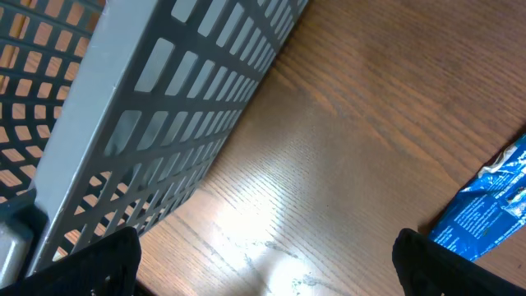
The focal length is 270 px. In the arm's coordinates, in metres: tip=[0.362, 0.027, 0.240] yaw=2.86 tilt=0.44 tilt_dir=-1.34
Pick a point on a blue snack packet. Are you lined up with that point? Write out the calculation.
Blue snack packet: at (485, 215)
Going straight down, the gripper lands at: (309, 161)
Offset right in the image ≈ 0.184 m
Offset up in the image ≈ -0.047 m
Image right, in the arm's axes = (cos(yaw), sin(yaw)) = (cos(2.86), sin(2.86)) = (-0.961, 0.278)
Image up, in the arm's axes = (-sin(yaw), cos(yaw)) = (-0.278, -0.961)
Move = offset right * image right + offset up * image up = 0.184 * (-0.961, 0.278) + (-0.047) * (-0.278, -0.961) = (-0.164, 0.096) m
Target = tip + move = (0.362, 0.027) + (-0.164, 0.096) = (0.198, 0.123) m
Distance to move = sqrt((-0.164)^2 + 0.096^2) = 0.190 m
Lined up (within 0.02 m)? 0.190 >= 0.02, so no
